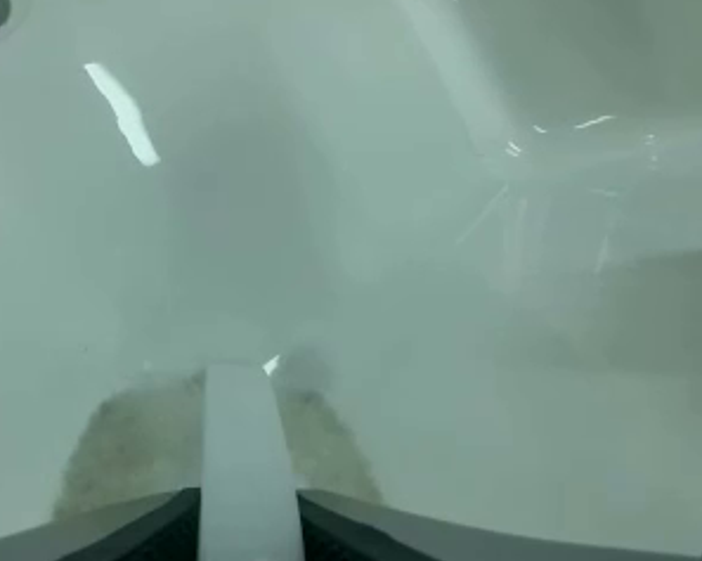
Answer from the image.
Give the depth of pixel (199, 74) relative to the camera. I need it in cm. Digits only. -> 24.0
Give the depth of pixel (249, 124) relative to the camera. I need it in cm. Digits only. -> 26.4
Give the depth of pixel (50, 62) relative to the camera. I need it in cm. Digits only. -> 16.6
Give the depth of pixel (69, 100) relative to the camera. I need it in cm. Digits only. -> 17.4
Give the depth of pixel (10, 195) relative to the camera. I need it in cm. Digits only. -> 14.5
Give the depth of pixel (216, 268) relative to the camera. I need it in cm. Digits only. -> 23.1
